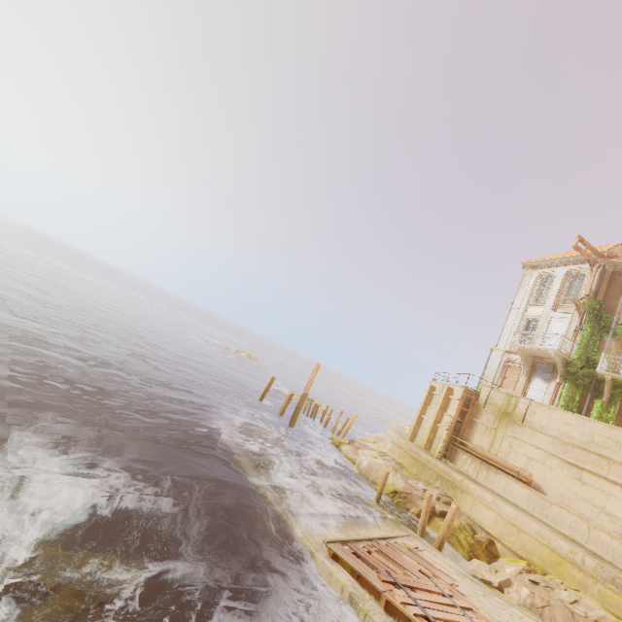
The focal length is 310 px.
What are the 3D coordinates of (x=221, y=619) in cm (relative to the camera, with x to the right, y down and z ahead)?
(-202, 692, 698)

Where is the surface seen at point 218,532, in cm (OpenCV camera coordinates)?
(-296, 705, 992)

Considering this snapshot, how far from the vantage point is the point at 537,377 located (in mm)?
22969

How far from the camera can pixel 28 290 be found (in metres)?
32.9

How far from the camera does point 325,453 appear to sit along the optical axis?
22.4m

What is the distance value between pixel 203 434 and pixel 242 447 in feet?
9.29

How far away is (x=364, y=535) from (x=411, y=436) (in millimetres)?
15741

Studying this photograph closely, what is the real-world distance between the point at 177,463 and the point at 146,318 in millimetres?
48616

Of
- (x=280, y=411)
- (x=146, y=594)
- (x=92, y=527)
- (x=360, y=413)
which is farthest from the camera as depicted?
(x=360, y=413)

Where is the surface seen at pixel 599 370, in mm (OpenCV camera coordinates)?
(17402, 3610, 18781)

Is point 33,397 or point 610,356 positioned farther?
point 610,356

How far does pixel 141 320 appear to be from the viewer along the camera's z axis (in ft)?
164

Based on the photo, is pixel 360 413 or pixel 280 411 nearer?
pixel 280 411

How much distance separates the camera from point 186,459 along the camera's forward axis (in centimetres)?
1362

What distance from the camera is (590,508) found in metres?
14.3

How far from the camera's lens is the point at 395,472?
1881 centimetres

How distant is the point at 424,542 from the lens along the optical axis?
13312mm

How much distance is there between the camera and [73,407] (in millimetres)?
13492

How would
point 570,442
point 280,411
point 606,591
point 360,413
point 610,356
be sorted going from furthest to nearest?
point 360,413 → point 280,411 → point 610,356 → point 570,442 → point 606,591

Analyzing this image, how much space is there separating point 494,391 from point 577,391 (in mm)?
5548

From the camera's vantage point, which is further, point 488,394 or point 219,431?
point 488,394

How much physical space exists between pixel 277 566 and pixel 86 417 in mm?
9888

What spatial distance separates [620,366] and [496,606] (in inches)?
702
